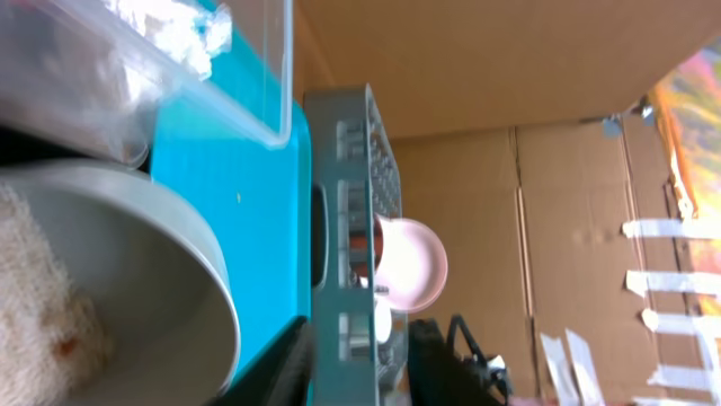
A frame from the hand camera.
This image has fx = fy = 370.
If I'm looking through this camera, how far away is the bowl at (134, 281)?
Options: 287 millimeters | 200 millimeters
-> 200 millimeters
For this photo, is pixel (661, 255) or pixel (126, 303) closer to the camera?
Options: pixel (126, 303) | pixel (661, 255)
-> pixel (126, 303)
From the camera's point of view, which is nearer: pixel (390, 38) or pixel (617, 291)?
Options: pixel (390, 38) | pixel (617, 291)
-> pixel (390, 38)
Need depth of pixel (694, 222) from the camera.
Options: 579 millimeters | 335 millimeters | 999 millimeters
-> 999 millimeters
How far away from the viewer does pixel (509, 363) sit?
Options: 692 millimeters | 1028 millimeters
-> 1028 millimeters
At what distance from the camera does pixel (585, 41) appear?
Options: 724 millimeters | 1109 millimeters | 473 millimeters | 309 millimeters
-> 724 millimeters
